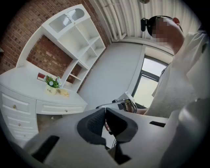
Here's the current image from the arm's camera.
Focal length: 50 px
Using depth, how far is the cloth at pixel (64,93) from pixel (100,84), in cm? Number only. 73.0
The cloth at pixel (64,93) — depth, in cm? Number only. 49.7
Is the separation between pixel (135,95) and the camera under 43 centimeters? No
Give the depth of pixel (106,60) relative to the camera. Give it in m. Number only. 1.298
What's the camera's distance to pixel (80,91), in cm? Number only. 126.8
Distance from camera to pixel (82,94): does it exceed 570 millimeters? Yes
